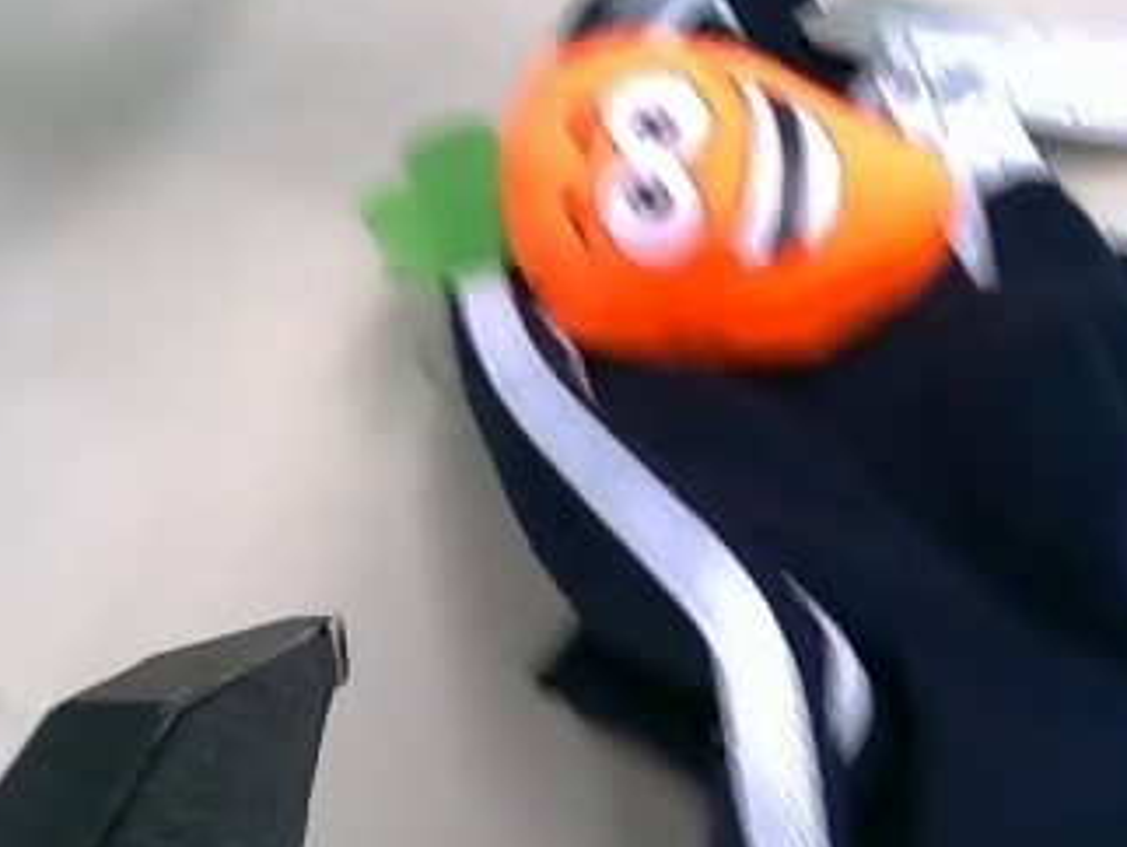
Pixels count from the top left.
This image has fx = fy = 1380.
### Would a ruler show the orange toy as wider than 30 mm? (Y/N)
Y

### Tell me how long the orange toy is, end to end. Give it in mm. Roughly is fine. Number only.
90

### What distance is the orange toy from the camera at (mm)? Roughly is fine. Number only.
264

